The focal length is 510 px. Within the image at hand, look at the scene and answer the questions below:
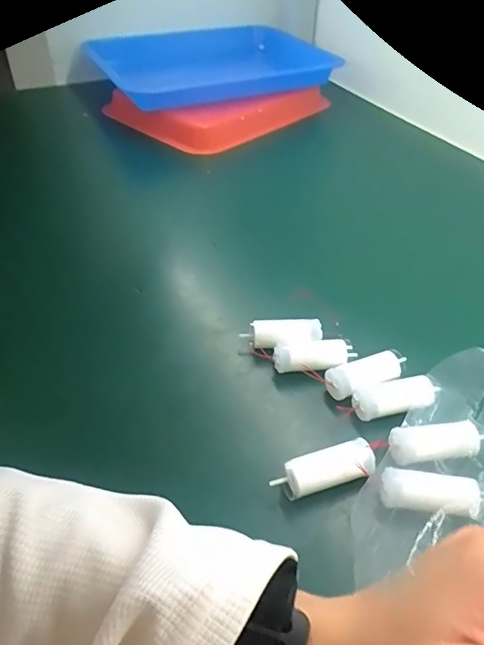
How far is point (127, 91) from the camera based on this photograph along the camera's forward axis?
27.18 inches

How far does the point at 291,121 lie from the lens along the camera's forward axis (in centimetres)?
72.4

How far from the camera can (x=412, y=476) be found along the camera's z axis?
274 millimetres

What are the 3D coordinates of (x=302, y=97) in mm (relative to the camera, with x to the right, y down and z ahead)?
(89, -331, 746)

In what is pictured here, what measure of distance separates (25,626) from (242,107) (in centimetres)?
65.4

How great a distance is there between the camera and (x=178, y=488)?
0.288 meters

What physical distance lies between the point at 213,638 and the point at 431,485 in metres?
0.156

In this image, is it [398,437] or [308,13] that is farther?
[308,13]

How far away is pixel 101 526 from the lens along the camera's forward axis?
21.0cm

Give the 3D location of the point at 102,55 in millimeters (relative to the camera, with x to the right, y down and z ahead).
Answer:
(-209, -401, 762)

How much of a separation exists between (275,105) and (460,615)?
691 mm

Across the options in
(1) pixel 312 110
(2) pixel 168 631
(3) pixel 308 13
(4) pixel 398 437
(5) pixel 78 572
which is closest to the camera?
(2) pixel 168 631

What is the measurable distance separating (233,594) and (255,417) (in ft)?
0.524

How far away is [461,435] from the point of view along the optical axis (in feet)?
0.978

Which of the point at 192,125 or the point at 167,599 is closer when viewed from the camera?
the point at 167,599

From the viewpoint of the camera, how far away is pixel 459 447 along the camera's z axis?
0.294m

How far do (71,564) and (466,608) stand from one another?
0.139 m

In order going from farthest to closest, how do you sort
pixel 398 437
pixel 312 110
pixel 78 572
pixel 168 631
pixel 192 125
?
pixel 312 110 → pixel 192 125 → pixel 398 437 → pixel 78 572 → pixel 168 631

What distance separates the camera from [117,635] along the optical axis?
16.9 cm

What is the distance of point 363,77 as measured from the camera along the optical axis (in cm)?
95.4

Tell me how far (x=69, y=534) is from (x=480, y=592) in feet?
0.490

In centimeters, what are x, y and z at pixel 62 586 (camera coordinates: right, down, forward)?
(-6.8, 10.0, 19.1)

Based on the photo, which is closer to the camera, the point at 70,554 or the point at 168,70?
the point at 70,554
